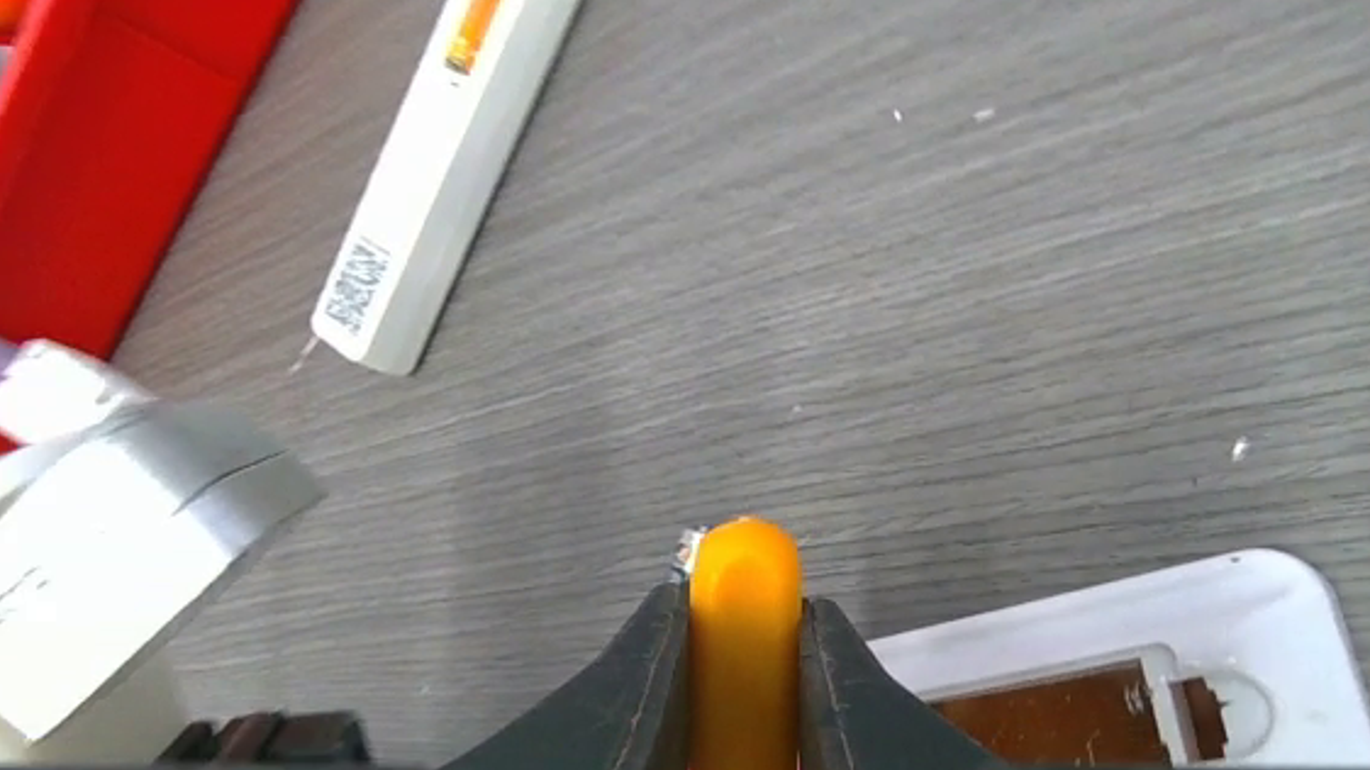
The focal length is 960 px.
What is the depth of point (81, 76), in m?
0.35
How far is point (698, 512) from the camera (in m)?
0.23
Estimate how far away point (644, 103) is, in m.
0.26
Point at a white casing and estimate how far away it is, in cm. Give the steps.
Location: (457, 127)
Opposite edges: (399, 109), (509, 158)
Apparent size = sqrt((509 - 399)**2 + (158 - 109)**2) = 120 px
Actual size ~ 3.8 cm
Distance = focal length * actual size / apparent size = 960 * 3.8 / 120 = 30.4 cm
